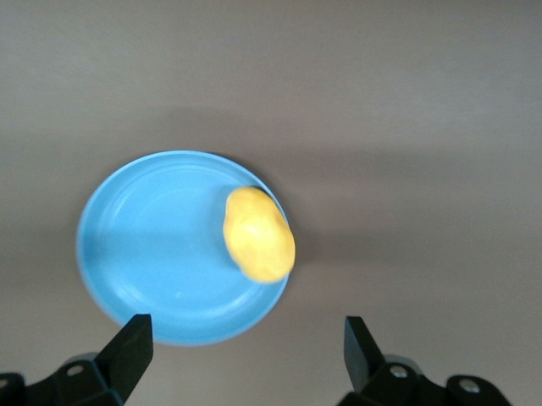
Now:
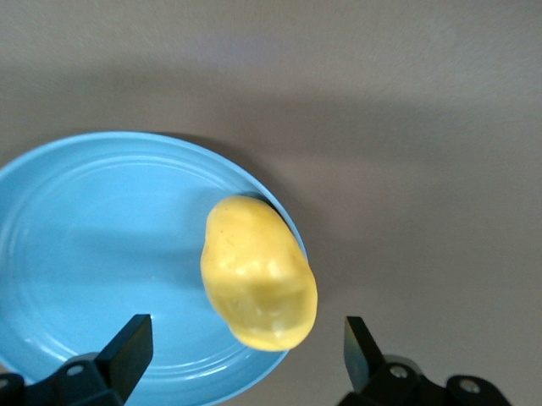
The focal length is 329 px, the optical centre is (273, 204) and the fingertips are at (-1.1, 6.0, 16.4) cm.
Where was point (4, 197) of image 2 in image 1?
[107, 193]
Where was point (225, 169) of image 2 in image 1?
[238, 172]
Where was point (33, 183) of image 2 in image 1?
[123, 184]
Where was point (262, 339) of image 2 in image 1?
[262, 273]
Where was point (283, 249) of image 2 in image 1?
[271, 213]
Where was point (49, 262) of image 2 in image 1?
[128, 233]
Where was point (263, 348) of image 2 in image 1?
[264, 280]
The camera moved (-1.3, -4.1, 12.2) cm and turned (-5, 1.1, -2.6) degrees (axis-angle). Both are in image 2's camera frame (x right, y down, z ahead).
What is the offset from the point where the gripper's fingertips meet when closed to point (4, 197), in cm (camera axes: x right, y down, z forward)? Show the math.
In image 1: (107, 193)
Lens distortion: small
Without the rotation = (107, 193) rotated by (5, -1.1, 2.6) degrees = (99, 156)
Parallax in x = 99 - 4 = 95 px
Pixels from centre = 99 - 273 = -174 px
Depth = (focal length · move right - pixels from centre · move ahead) / parallax = (329 · (-1.3) - (-174) · 12.2) / 95 = (-427.7 - (-2122.8)) / 95 = 1695.1 / 95 = 17.8 cm
Right of the camera = (x - centre x) · depth / focal length = (4 - 273) · 17.8 / 329 = -14.6 cm
Down from the camera = (y - centre y) · depth / focal length = (197 - 204) · 17.8 / 329 = -0.4 cm
Offset = (right, down, depth) - fingertips = (-14.6, -0.4, 17.8) - (-1.1, 6.0, 16.4) = (-13.5, -6.4, 1.4) cm
If I closed now, would that point be between the fingertips? no
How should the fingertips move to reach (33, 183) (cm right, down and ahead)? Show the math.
In image 1: (123, 184)
Lens distortion: small
Without the rotation = (123, 184) rotated by (5, -1.1, 2.6) degrees = (115, 148)
Parallax in x = 115 - 33 = 82 px
Pixels from centre = 115 - 273 = -158 px
Depth = (focal length · move right - pixels from centre · move ahead) / parallax = (329 · (-1.3) - (-158) · 12.2) / 82 = (-427.7 - (-1927.6)) / 82 = 1499.9 / 82 = 18.3 cm
Right of the camera ≈ -13.5 cm
Down from the camera ≈ -1.2 cm
Offset = (right, down, depth) - fingertips = (-13.5, -1.2, 18.3) - (-1.1, 6.0, 16.4) = (-12.4, -7.2, 1.9) cm
If I closed now, would that point be between the fingertips? no
